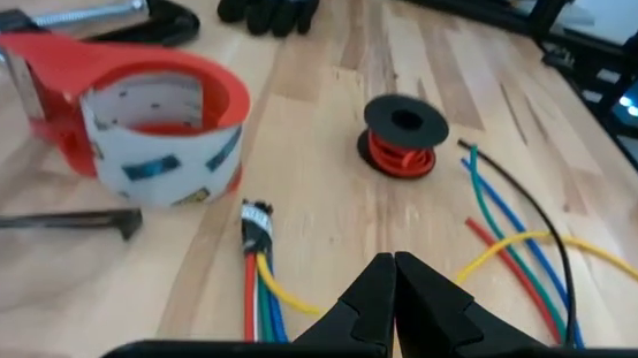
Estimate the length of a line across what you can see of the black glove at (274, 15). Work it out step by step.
Actual size ~ 10.7 cm
Endpoints: (219, 15), (312, 15)
Apparent size = 312 - 219 = 93 px
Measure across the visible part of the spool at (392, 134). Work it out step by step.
Actual size ~ 5.1 cm
Endpoints: (367, 126), (433, 148)
Apparent size = sqrt((433 - 367)**2 + (148 - 126)**2) = 70 px
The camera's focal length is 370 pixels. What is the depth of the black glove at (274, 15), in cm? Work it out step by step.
Distance = focal length * actual size / apparent size = 370 * 10.7 / 93 = 42.6 cm
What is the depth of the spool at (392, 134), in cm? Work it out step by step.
Distance = focal length * actual size / apparent size = 370 * 5.1 / 70 = 27.0 cm
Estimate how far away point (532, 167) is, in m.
0.362
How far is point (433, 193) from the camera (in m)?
0.297
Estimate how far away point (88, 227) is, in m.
0.199
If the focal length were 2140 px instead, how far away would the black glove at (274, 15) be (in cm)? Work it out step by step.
Distance = focal length * actual size / apparent size = 2140 * 10.7 / 93 = 246.2 cm
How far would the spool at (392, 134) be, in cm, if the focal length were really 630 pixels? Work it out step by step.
Distance = focal length * actual size / apparent size = 630 * 5.1 / 70 = 45.9 cm
